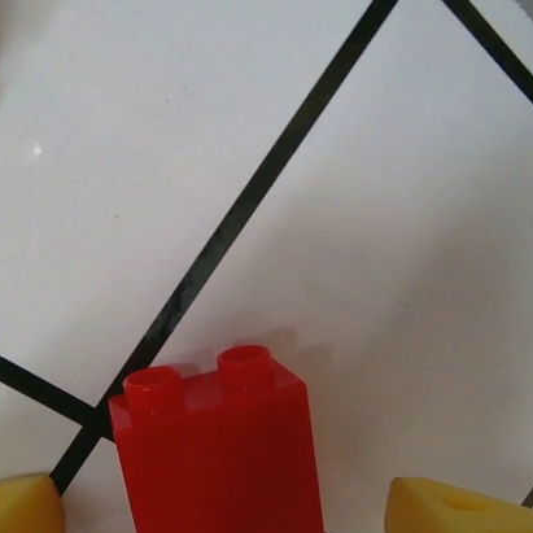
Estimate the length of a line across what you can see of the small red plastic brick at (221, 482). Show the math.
Real span ≈ 3.1 cm
Opposite edges: (131, 504), (314, 461)
Span in pixels = √((314 − 131)² + (504 − 461)²) = 188 px
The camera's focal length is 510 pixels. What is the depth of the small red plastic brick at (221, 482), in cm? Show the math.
Distance = focal length × real span / span in pixels = 510 × 3.1 / 188 = 8.4 cm
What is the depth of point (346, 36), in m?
0.09
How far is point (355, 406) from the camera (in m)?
0.10
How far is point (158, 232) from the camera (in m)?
0.09
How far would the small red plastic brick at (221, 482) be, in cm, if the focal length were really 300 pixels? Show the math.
Distance = focal length × real span / span in pixels = 300 × 3.1 / 188 = 4.9 cm
